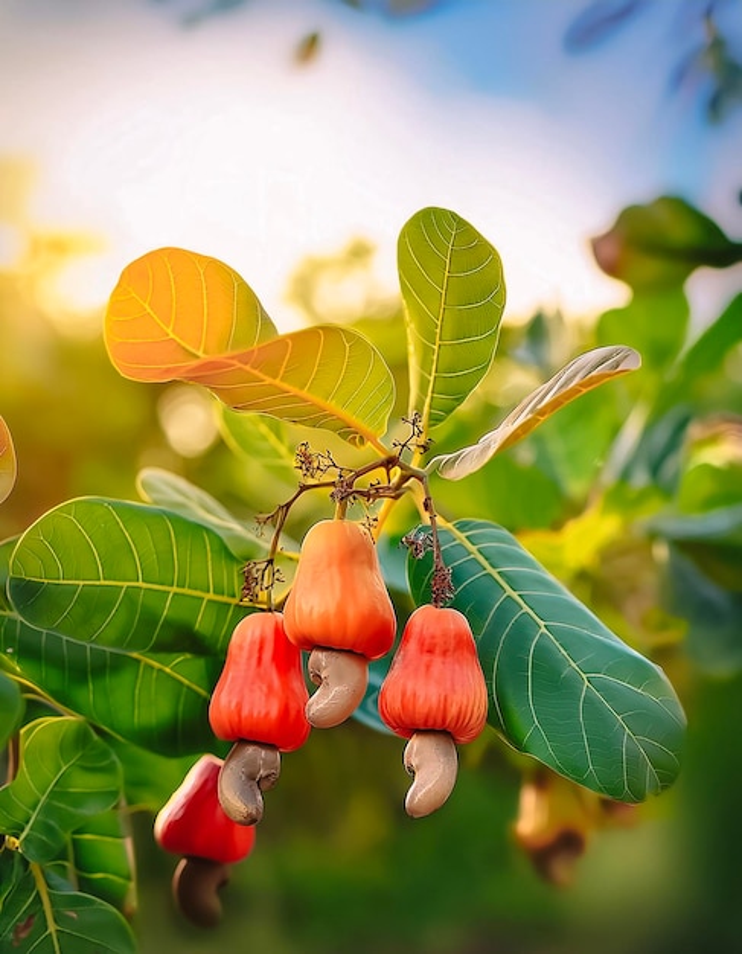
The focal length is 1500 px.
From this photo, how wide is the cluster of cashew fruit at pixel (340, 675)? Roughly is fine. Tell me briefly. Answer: The cluster of cashew fruit at pixel (340, 675): about 10 cm.
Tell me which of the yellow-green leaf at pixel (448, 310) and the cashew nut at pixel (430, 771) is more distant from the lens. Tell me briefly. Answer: The yellow-green leaf, I'd say.
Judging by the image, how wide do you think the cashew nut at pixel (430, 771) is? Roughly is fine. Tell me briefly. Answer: 2 cm or so.
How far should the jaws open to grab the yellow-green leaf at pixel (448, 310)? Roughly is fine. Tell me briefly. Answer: Approximately 4 cm.
